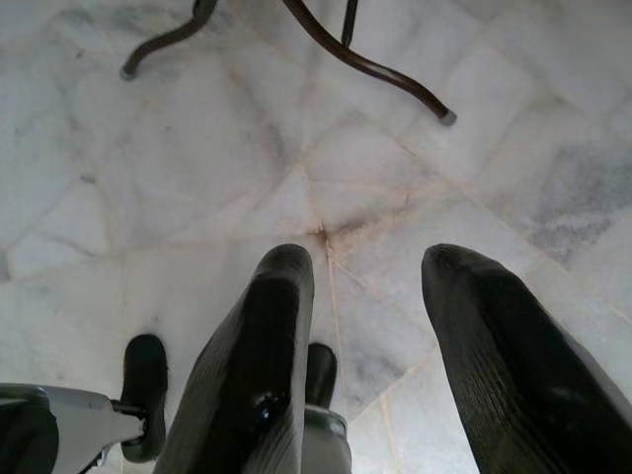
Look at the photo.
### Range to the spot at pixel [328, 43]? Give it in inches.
23.4

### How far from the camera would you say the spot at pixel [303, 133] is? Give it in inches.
29.0

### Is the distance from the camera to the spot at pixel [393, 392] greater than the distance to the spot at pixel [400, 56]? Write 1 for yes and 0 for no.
0

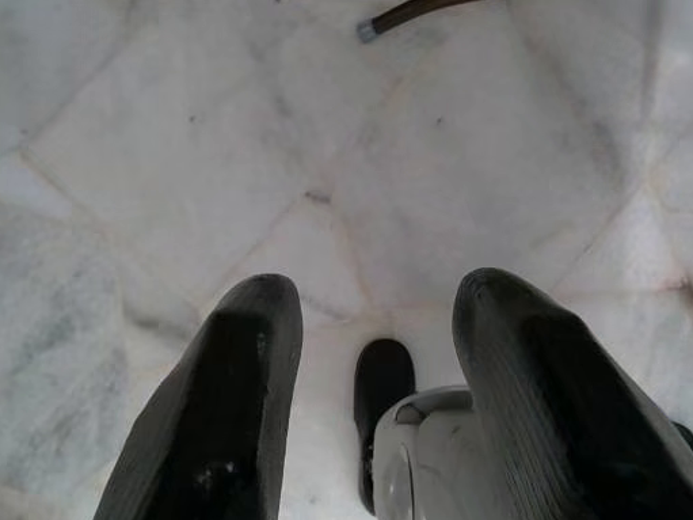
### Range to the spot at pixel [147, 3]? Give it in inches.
28.7

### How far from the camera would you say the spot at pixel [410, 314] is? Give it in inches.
26.3

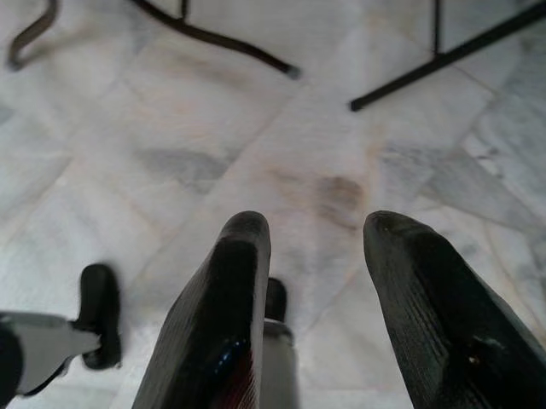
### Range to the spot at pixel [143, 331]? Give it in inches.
25.8

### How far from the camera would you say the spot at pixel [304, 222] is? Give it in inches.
26.3

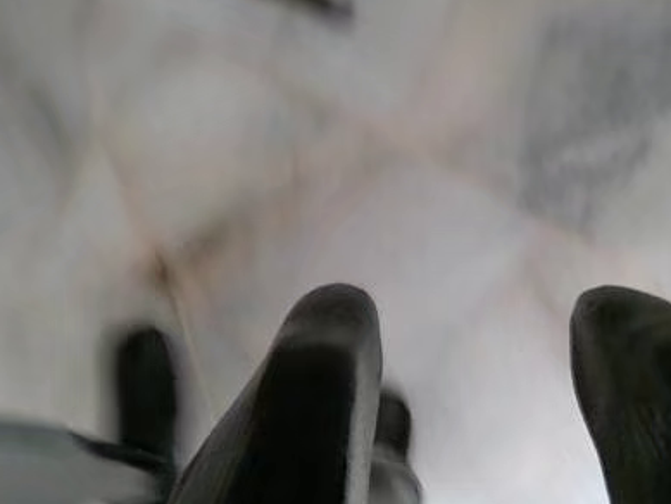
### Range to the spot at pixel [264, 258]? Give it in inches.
26.4

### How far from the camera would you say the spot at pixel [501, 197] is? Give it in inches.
25.5

